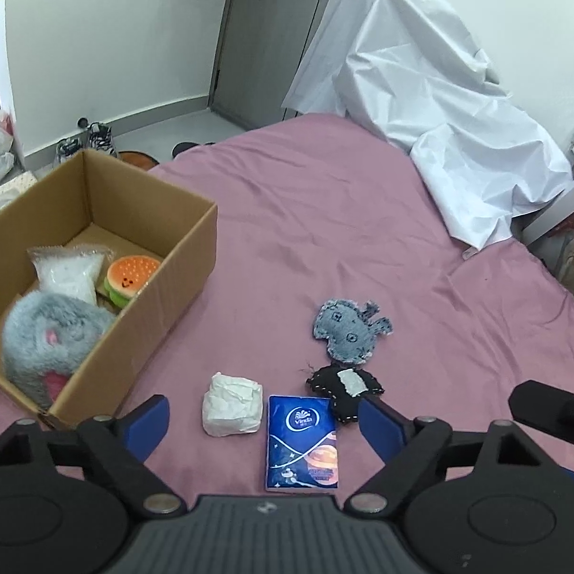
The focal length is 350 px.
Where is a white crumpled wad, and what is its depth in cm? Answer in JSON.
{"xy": [230, 410], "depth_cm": 24.6}
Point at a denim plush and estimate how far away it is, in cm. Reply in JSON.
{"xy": [349, 332], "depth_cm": 30.6}
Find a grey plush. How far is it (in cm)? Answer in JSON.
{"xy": [47, 341], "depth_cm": 18.1}
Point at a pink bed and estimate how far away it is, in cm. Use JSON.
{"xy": [317, 227], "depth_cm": 40.1}
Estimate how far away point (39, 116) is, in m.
0.906
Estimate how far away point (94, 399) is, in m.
0.194
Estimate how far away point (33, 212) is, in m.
0.248
